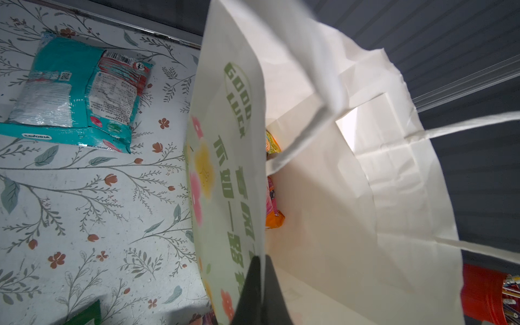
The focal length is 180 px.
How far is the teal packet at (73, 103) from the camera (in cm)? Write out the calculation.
Real span ≈ 13.1 cm
Edges: (63, 143), (88, 45)
Span in the image = √((88 - 63)² + (143 - 45)²) = 101 px
Depth = focal length · real span / span in the image = 180 · 13.1 / 101 = 23.3 cm
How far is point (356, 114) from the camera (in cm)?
14.8
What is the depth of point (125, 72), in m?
0.265
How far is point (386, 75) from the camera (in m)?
0.151
